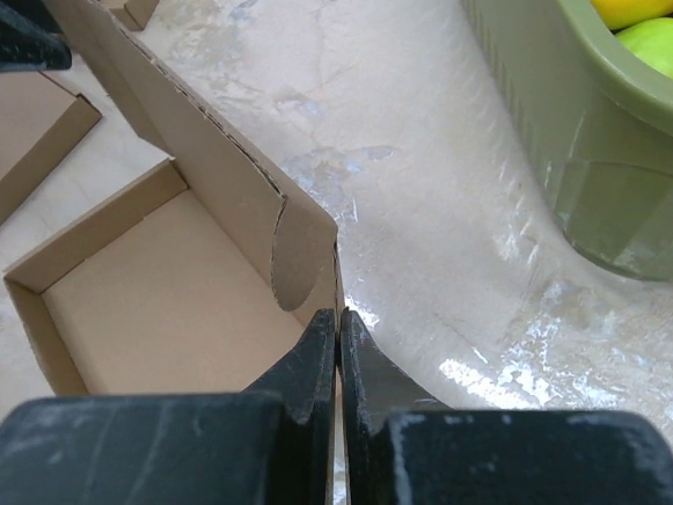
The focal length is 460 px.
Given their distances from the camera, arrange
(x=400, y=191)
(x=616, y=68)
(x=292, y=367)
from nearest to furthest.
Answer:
1. (x=292, y=367)
2. (x=616, y=68)
3. (x=400, y=191)

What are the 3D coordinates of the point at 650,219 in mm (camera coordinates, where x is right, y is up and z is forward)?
(138, 14, 196)

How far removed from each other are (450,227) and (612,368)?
0.130 metres

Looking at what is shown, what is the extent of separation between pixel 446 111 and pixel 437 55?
0.197ft

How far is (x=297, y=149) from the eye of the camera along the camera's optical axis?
1.235 feet

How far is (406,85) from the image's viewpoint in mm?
374

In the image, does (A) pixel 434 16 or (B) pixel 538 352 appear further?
(A) pixel 434 16

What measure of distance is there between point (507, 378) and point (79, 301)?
290 millimetres

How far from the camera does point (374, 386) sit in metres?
0.083

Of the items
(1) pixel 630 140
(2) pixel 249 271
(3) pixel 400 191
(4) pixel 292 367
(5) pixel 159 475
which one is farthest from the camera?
(3) pixel 400 191

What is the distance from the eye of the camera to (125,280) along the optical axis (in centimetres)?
31.8

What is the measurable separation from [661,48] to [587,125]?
88 millimetres

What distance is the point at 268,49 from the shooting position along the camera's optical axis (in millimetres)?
433

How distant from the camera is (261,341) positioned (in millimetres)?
280

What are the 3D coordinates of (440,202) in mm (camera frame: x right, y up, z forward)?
(74, 36, 325)

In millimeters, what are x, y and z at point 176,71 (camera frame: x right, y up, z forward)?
(-158, 180, 456)

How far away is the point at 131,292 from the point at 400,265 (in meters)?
0.185

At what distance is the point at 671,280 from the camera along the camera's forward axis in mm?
265

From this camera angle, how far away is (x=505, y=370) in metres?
0.270

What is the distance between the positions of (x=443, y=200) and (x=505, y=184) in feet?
0.145

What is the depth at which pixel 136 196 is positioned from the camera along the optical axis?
322 mm

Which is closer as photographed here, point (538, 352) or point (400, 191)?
point (538, 352)

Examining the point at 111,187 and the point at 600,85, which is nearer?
the point at 600,85
